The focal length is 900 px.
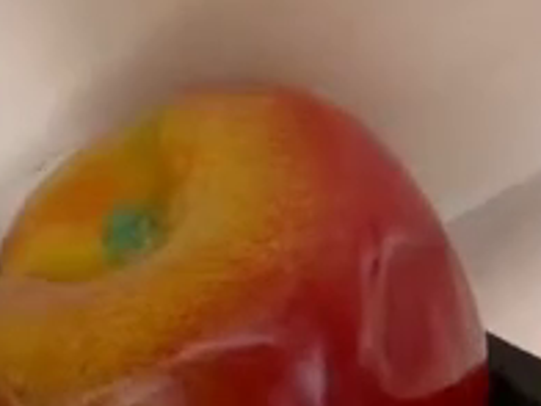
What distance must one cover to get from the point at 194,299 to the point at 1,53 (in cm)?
5.2

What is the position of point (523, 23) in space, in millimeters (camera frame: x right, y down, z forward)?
(28, -20, 107)

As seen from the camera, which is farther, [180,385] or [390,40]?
[390,40]

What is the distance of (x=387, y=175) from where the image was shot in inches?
3.58

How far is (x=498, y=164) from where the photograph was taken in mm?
118

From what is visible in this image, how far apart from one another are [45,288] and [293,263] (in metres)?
0.025

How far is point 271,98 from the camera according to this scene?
9.6 cm

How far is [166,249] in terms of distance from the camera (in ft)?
0.275

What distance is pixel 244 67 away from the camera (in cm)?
11.2

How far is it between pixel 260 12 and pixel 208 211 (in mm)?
33

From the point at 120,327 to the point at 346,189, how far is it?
0.99 inches

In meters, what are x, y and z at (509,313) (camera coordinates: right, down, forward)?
(0.033, 0.015, 0.132)

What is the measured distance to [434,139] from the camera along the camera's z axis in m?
0.117

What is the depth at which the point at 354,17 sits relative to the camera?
108mm

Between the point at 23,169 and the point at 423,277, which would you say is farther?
the point at 23,169

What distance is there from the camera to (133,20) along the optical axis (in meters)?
0.109

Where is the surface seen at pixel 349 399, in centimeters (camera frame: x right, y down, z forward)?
(0.7, 1.7, 8.0)

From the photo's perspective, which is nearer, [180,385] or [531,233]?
[180,385]

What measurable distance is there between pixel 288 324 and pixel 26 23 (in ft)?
0.182

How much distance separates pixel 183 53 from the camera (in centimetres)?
11.2
